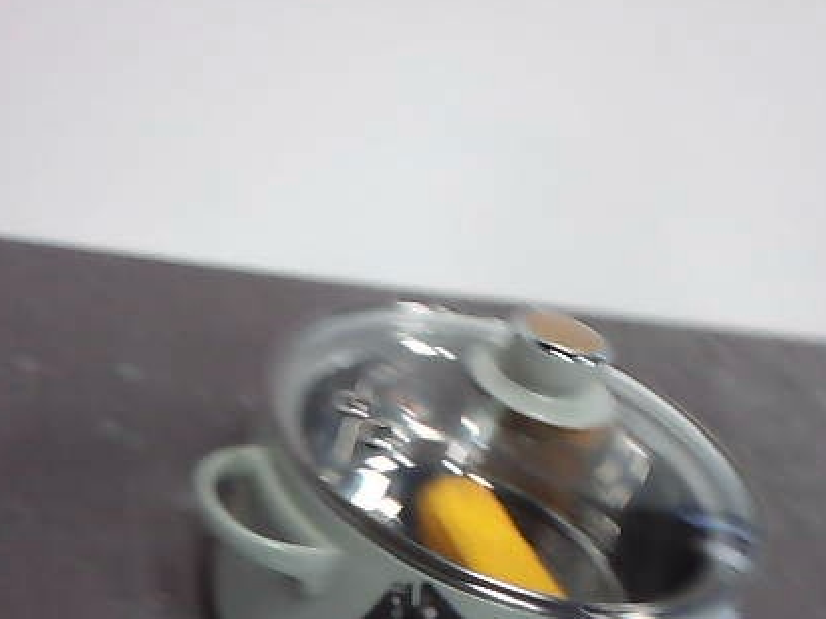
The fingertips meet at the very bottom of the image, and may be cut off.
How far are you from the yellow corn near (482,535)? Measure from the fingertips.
32.4 cm

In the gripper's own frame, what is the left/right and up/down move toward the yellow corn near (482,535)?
3.5 cm to the right / 13.7 cm down

